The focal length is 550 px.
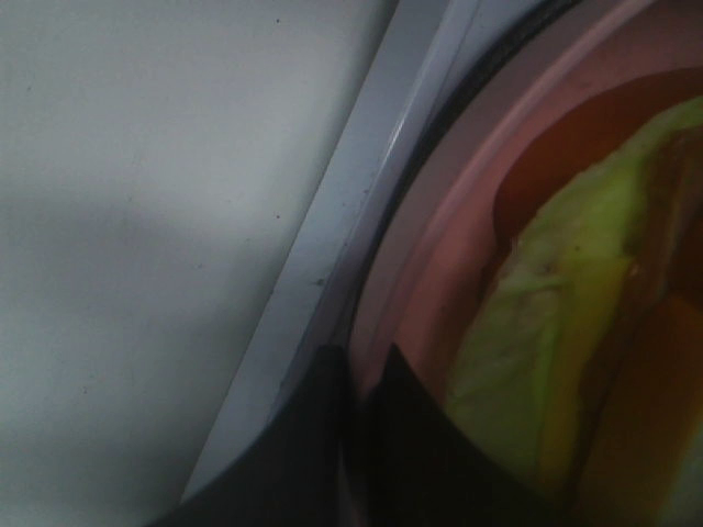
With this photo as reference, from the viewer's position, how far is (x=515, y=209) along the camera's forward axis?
122mm

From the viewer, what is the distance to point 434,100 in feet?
0.481

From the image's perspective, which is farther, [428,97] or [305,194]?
[305,194]

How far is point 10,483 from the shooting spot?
16.6 centimetres

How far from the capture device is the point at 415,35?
152 millimetres

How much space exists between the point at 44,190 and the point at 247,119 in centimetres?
6.1

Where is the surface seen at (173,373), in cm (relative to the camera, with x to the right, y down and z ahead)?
(-5.9, 4.3, 18.1)

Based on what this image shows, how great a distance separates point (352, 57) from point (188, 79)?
0.055 m

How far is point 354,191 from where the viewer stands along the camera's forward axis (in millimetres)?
150

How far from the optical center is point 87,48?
0.149 metres

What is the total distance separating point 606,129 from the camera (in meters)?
0.119

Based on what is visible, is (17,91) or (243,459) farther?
(17,91)

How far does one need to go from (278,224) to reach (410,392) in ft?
0.345

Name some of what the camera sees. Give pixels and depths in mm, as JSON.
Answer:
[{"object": "sandwich", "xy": [549, 329], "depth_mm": 124}, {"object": "plate", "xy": [439, 273], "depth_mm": 122}]

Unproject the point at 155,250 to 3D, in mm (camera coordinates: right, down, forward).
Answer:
(-60, 3, 169)

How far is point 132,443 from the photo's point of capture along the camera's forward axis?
0.592 feet

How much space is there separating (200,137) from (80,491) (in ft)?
0.389

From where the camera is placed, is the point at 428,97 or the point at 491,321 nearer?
the point at 491,321
